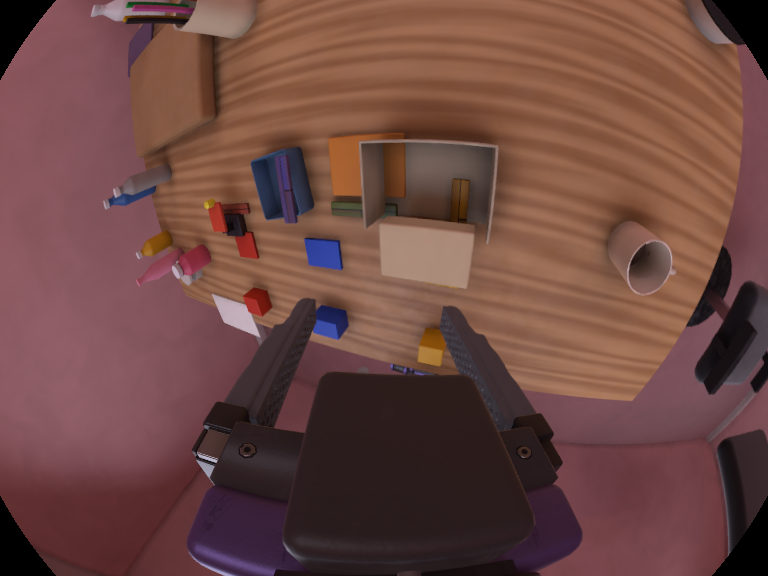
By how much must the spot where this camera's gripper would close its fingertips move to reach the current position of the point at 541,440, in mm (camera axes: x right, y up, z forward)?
(54, -32, -103)

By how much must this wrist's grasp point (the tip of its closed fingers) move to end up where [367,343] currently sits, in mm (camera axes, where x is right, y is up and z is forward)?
(-38, -123, 484)

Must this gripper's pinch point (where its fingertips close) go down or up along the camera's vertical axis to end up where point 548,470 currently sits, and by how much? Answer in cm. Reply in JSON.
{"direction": "down", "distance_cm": 2.7}

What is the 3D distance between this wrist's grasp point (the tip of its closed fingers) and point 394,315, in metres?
0.41

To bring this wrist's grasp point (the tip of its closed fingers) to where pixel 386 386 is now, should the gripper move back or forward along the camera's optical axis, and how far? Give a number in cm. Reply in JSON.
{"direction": "back", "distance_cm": 12.3}

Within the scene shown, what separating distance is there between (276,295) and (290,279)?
0.10 metres

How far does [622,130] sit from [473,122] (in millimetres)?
244

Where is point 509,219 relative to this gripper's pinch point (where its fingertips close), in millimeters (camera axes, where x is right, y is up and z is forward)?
(204, 126, 211)

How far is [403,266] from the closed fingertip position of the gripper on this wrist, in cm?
23.9

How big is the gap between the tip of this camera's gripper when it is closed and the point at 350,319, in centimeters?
47.0

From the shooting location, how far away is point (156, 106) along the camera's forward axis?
41.3cm

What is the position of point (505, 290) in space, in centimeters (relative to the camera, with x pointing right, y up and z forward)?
(22.1, -0.5, 44.5)

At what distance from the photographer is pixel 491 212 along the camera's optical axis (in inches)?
11.91

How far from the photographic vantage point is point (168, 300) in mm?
1343

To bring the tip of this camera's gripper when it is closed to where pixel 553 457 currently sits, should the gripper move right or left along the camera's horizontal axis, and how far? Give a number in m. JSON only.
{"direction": "right", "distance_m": 0.055}

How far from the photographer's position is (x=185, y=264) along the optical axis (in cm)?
63.9

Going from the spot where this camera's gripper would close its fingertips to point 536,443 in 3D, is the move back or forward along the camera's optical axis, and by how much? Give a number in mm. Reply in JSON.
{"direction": "back", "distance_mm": 115}

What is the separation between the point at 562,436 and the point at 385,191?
2457 millimetres

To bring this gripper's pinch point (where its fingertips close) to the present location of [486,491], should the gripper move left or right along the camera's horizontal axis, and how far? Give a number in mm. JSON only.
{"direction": "right", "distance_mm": 16}

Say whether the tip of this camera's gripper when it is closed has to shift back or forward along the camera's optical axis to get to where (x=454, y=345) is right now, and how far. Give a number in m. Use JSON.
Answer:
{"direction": "back", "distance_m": 0.031}
